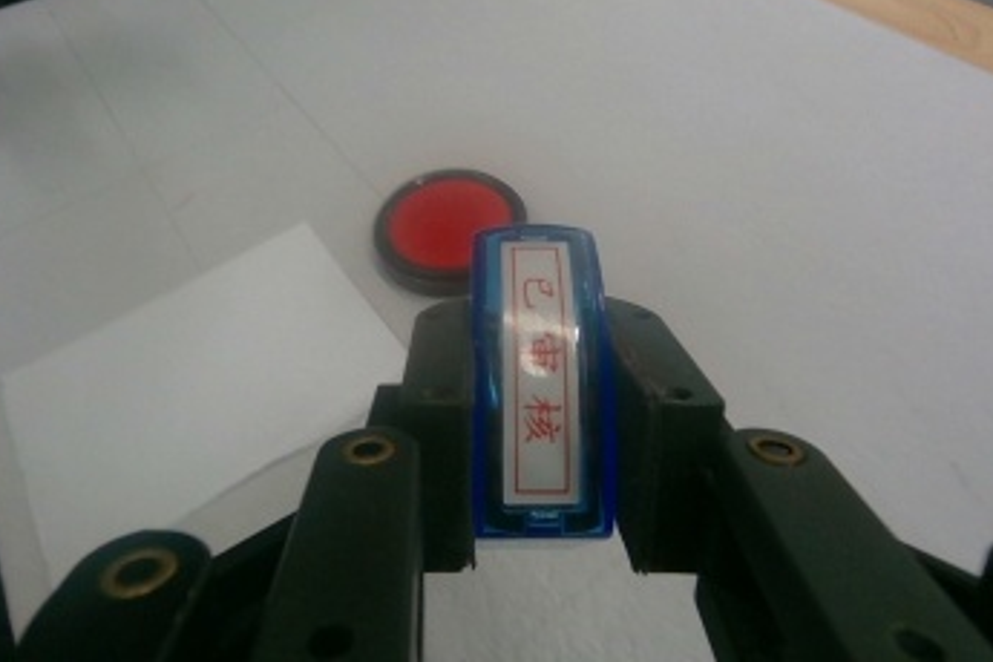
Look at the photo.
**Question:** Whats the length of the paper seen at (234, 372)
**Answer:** 14.5 centimeters

